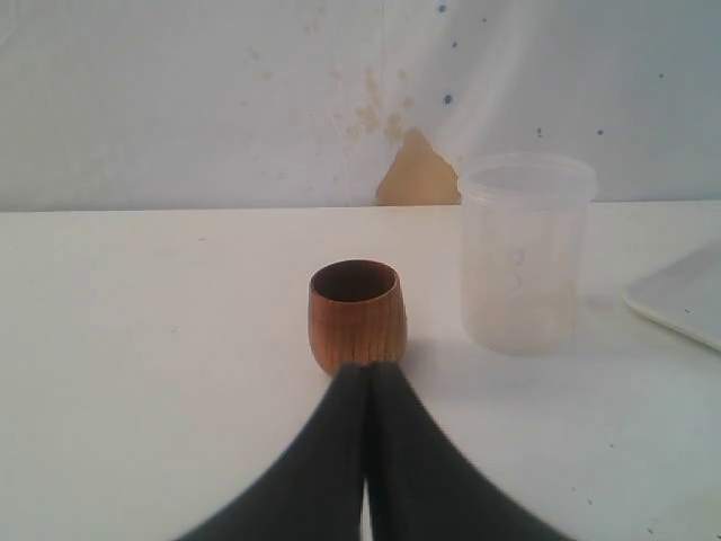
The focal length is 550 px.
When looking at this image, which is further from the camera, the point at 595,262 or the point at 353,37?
the point at 353,37

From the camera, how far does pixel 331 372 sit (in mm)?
395

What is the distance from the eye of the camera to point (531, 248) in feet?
1.270

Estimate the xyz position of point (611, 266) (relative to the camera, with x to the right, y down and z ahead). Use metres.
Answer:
(0.256, 0.021, 0.567)

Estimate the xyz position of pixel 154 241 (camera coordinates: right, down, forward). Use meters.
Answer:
(-0.248, -0.005, 0.677)

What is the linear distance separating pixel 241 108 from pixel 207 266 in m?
0.237

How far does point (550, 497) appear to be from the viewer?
32.4cm

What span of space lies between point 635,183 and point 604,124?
0.095 metres

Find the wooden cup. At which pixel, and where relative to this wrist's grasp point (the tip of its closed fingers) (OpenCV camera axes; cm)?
[355,313], offset (-0.4, 1.3, 24.7)

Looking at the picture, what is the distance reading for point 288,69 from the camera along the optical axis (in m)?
0.704

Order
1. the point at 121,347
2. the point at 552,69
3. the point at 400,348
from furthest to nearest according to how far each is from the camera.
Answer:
1. the point at 552,69
2. the point at 121,347
3. the point at 400,348

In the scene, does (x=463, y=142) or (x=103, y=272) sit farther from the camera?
(x=463, y=142)

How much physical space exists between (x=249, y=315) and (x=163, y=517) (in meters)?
0.214

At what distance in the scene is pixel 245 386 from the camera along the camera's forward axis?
0.427 m

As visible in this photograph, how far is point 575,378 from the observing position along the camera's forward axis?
1.367 feet

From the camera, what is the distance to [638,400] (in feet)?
1.283

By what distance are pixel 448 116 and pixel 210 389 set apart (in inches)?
18.25

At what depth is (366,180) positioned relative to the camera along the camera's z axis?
0.768 meters
